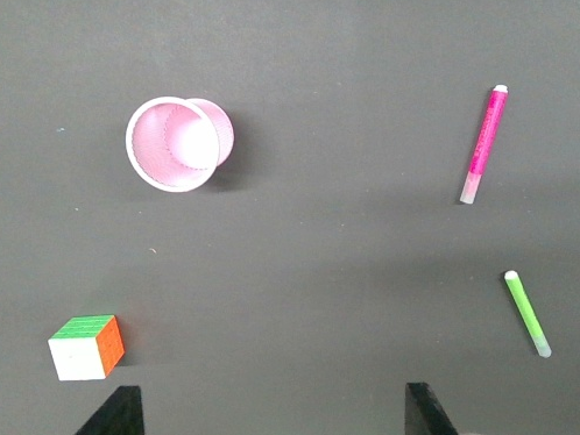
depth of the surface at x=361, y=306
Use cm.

Along the camera's viewing axis, the surface at x=361, y=306 is 57.5 centimetres out.

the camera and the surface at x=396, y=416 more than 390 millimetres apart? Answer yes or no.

Yes.

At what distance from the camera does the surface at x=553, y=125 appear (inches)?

The surface at x=553, y=125 is at a depth of 19.5 inches.

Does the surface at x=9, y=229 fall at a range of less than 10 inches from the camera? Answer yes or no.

No.

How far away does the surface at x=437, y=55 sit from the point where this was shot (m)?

The surface at x=437, y=55 is at a depth of 0.486 metres.

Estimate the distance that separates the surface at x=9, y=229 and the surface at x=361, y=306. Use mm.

Between the surface at x=9, y=229 and the surface at x=361, y=306, the distance is 459 millimetres.

